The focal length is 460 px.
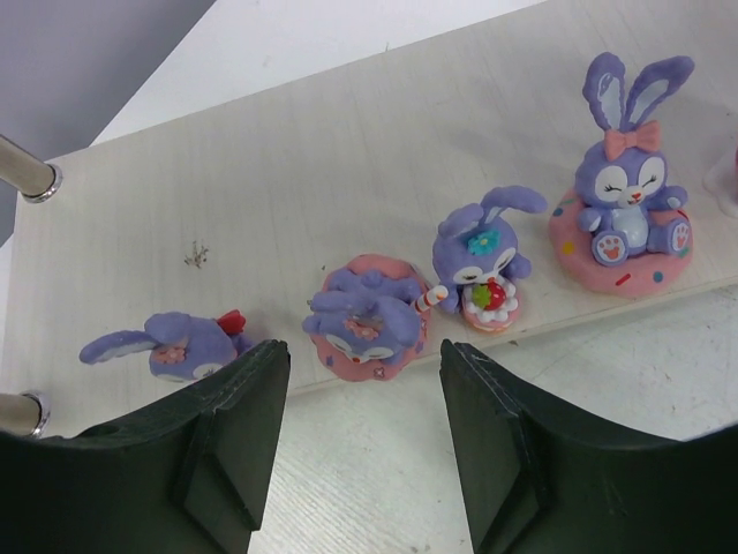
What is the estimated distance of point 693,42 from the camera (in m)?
0.257

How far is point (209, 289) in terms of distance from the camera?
0.259 m

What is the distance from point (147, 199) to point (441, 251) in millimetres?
202

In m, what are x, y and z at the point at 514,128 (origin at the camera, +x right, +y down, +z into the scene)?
(0.085, -0.084, 0.258)

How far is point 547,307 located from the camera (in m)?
0.220

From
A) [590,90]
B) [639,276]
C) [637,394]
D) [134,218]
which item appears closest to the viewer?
[590,90]

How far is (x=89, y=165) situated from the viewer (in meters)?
0.308

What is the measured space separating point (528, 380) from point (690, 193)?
0.430ft

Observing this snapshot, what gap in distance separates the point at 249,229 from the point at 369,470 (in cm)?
16.0

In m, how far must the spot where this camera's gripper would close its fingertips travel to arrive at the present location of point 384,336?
0.028

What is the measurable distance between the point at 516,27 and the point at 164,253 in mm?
259

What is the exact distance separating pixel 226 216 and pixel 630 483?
260mm

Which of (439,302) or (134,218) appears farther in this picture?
(134,218)

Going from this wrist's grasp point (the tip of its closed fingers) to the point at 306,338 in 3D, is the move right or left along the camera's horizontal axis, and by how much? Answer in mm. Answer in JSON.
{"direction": "left", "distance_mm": 29}

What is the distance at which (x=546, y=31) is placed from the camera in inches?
10.93

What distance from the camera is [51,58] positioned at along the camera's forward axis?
38.4cm

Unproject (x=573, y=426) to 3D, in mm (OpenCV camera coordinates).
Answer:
(35, 25, 75)

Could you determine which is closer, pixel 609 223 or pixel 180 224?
pixel 609 223

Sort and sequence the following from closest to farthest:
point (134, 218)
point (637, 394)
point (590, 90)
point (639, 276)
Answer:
point (590, 90) < point (639, 276) < point (637, 394) < point (134, 218)

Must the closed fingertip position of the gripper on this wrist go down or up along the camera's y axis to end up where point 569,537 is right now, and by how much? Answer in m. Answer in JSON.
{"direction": "down", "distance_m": 0.016}

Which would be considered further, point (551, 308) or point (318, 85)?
point (318, 85)

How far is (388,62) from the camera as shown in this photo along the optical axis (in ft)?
0.956

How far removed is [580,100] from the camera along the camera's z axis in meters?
0.257

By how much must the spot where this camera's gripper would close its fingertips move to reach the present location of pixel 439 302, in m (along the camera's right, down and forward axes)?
(0.037, -0.006, 0.062)

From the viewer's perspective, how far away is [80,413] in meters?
0.247

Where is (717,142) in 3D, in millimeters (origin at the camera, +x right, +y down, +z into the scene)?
(182, -69, 233)

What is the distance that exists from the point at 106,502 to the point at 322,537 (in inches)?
9.66
